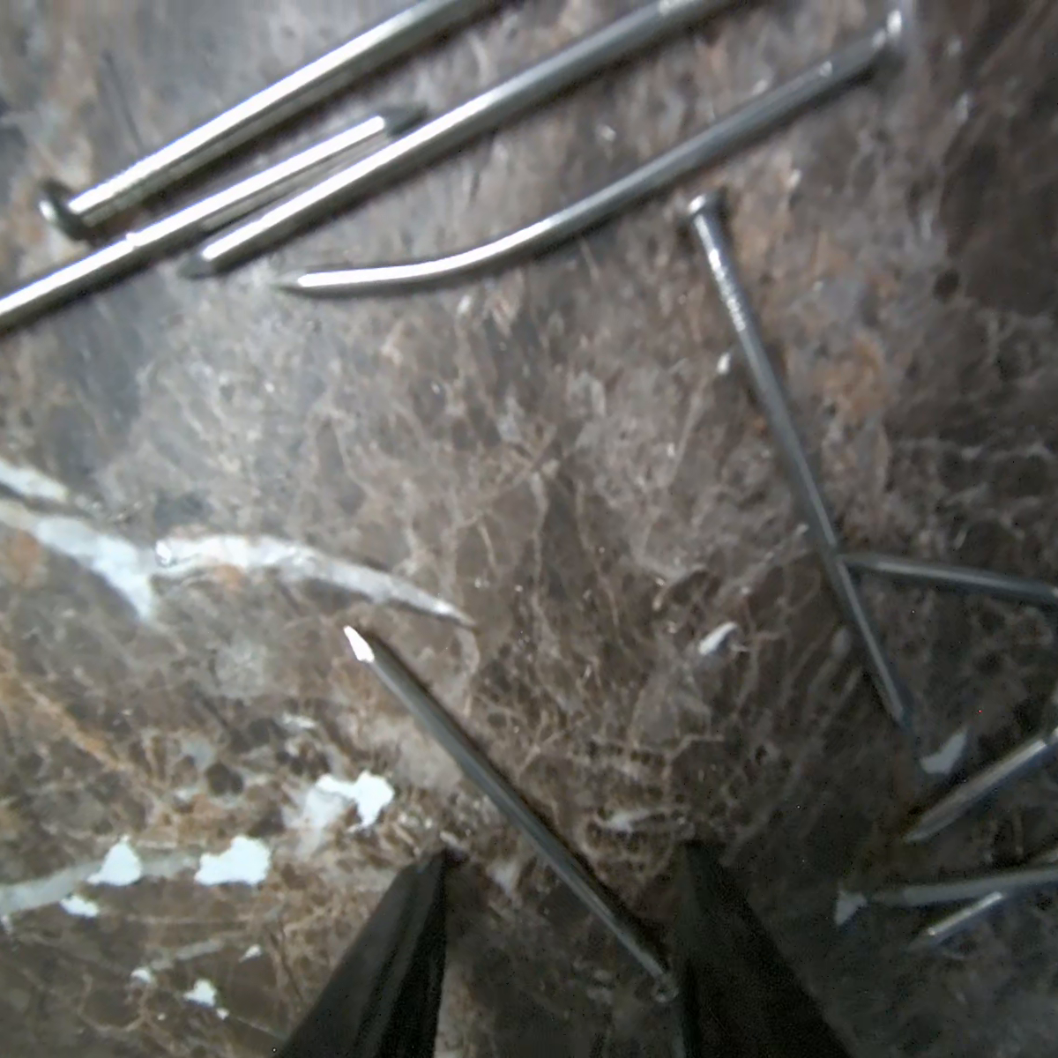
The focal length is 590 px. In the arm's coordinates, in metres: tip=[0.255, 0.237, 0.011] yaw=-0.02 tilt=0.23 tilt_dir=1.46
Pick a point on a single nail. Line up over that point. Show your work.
Single nail: at (510, 807)
Where the gripper would land: (556, 878)
Error right in the image ≈ -0.007 m
Error up in the image ≈ 0.014 m
Image right, in the arm's axes = (cos(yaw), sin(yaw)) = (cos(-0.02), sin(-0.02)) = (1.000, -0.020)
Image up, in the arm's axes = (-sin(yaw), cos(yaw)) = (0.020, 1.000)
Move = error right × image right + error up × image up = -0.007 × (1.000, -0.020) + 0.014 × (0.020, 1.000) = (-0.007, 0.014) m
Goal = tip + move = (0.255, 0.237) + (-0.007, 0.014) = (0.248, 0.251) m
Distance to move = √((-0.007)² + 0.014²) = 0.016 m
Lined up before moving (within 0.02 m)? 0.016 < 0.02, so yes
